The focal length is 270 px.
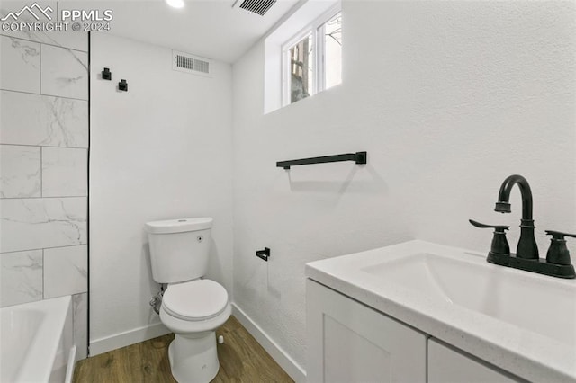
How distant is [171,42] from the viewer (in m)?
1.98

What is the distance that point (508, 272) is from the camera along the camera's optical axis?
643 millimetres

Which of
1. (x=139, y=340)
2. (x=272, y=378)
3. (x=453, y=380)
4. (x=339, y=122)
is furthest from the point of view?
(x=139, y=340)

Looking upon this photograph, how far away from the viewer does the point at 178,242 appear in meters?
1.88

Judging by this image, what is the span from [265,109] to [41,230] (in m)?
1.60

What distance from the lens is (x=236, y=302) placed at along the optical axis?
7.64ft

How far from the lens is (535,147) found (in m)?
0.71

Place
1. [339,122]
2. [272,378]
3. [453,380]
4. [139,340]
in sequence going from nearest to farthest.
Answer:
[453,380] → [339,122] → [272,378] → [139,340]

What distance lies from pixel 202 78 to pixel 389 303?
7.29 ft

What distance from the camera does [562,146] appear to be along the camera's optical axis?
664mm

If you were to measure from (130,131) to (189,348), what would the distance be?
4.89 feet

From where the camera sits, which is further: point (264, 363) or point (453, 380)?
point (264, 363)

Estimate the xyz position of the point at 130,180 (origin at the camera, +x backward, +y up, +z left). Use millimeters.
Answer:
(-1938, 81, 1126)

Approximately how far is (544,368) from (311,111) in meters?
1.32

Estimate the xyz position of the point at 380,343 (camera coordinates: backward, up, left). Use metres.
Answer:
(-0.51, -0.29, -0.17)

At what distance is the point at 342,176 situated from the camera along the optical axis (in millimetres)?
1276

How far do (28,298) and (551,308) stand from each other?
2.38 meters

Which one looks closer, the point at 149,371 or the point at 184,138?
the point at 149,371

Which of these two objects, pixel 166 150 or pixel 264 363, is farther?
pixel 166 150

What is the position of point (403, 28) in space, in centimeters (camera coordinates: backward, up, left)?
(-102, 62, -44)

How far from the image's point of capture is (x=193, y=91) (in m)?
2.16

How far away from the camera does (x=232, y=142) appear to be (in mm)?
2350

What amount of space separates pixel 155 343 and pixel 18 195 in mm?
1289
